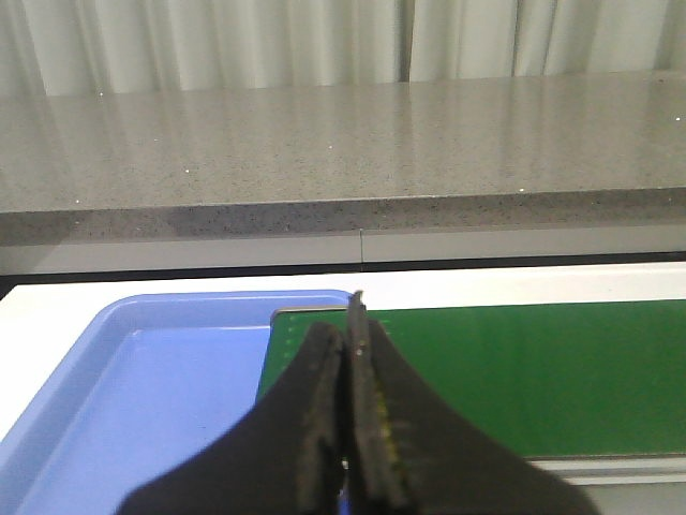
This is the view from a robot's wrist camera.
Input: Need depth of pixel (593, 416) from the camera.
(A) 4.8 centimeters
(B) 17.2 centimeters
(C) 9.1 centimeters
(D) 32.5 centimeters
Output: D
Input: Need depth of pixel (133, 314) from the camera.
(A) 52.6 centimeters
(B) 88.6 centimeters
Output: A
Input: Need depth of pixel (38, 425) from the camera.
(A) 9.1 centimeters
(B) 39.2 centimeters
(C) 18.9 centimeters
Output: B
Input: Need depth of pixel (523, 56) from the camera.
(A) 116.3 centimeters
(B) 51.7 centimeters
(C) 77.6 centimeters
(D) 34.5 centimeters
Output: A
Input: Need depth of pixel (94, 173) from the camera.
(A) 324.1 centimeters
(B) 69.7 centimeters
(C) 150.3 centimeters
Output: B
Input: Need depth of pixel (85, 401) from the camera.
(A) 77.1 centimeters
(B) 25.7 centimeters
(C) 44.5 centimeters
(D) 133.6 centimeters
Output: C
